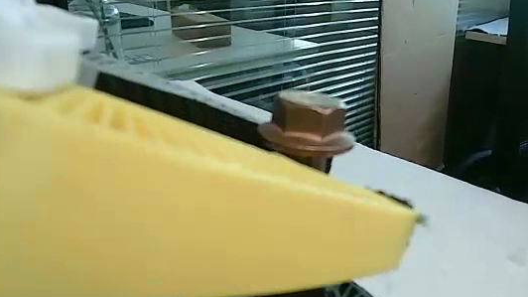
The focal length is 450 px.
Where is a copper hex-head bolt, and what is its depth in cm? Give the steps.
Pixel: (306, 129)
Edges: (274, 109), (351, 145)
Span in pixels = sqrt((351 - 274)^2 + (145 - 109)^2) = 85 px
Real span ≈ 2.0 cm
Distance from the camera = focal length * real span / span in pixels = 450 * 2.0 / 85 = 10.6 cm
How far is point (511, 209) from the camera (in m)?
0.425
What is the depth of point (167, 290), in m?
0.065
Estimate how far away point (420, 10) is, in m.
1.631
